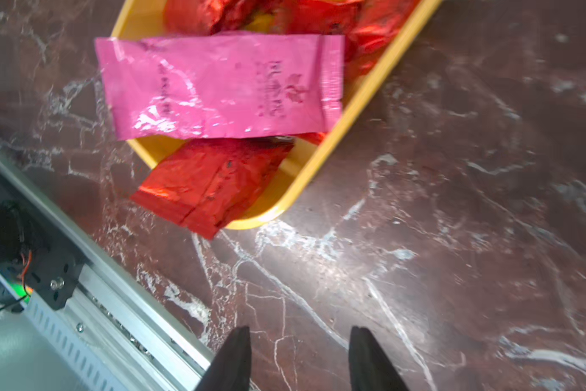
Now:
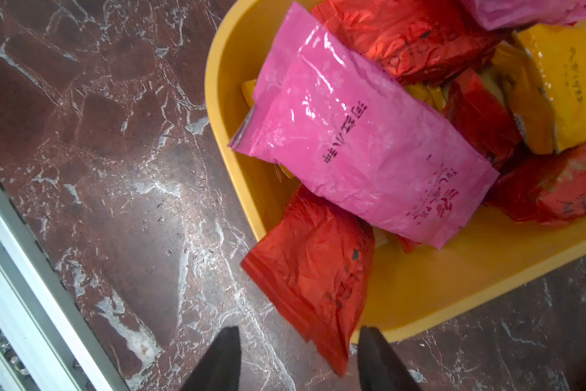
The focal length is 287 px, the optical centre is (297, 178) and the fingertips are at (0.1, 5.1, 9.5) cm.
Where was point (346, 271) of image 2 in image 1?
[221, 177]
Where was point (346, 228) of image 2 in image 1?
[224, 150]
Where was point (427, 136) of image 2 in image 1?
[223, 53]
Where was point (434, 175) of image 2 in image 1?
[258, 74]
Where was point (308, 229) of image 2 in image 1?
[187, 163]
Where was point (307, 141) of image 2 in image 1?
[150, 108]
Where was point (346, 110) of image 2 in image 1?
[157, 74]
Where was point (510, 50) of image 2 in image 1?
out of view
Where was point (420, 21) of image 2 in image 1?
out of view
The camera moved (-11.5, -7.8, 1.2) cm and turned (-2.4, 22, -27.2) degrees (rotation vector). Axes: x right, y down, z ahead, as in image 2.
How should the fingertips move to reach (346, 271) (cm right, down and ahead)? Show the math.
Match in image 1: (221, 177)
Lens distortion: small
Corrected for the turn = (221, 177) rotated by (2.4, -22, 27.2) degrees = (101, 93)
Parallax in x = 101 - 346 = -245 px
Pixels from centre = 101 - 297 = -196 px
Depth = (focal length * move right - pixels from centre * move ahead) / parallax = (287 * (-11.5) - (-196) * 1.2) / (-245) = (-3300.5 - (-235.2)) / (-245) = -3065.3 / (-245) = 12.5 cm
Right of the camera ~ 2.1 cm
Down from the camera ~ 3.8 cm
Offset = (right, down, depth) - fingertips = (2.1, 3.8, 12.5) - (0.1, 5.1, 9.5) = (2.0, -1.3, 3.0) cm
Would the fingertips close on that exact spot? no
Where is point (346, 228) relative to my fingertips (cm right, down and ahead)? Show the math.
Match in image 1: (224, 150)
Lens distortion: small
Corrected for the turn = (224, 150) rotated by (2.4, -22, 27.2) degrees = (121, 66)
Parallax in x = 121 - 346 = -225 px
Pixels from centre = 121 - 297 = -176 px
Depth = (focal length * move right - pixels from centre * move ahead) / parallax = (287 * (-11.5) - (-176) * 1.2) / (-225) = (-3300.5 - (-211.2)) / (-225) = -3089.3 / (-225) = 13.7 cm
Right of the camera ~ 2.3 cm
Down from the camera ~ 2.2 cm
Offset = (right, down, depth) - fingertips = (2.3, 2.2, 13.7) - (0.1, 5.1, 9.5) = (2.2, -2.9, 4.2) cm
Would the fingertips close on that exact spot? no
